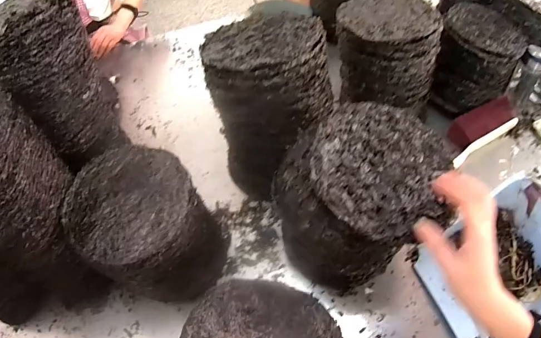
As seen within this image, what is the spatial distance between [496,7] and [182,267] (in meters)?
0.907

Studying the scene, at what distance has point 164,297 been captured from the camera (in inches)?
19.97

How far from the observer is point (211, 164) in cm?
72.2

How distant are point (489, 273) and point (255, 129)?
378 millimetres

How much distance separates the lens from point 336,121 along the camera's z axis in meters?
0.427

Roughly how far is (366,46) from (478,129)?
0.347 metres

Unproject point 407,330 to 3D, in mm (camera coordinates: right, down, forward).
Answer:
(218, 271, 486)

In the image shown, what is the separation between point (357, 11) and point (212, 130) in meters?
0.409

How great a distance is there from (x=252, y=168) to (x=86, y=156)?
327mm

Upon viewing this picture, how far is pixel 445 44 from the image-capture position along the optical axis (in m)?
0.640

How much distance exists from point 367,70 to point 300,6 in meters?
0.436

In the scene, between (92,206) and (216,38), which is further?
(216,38)

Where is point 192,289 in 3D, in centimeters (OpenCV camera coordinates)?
(-12.8, 19.8, 52.7)

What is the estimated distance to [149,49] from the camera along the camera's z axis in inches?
39.40

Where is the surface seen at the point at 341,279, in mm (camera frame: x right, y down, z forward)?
(110, 177, 516)

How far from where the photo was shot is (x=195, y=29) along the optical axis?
1074 mm

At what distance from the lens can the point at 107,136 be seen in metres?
0.610

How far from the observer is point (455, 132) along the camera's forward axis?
67.5 centimetres

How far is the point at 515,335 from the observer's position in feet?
0.834
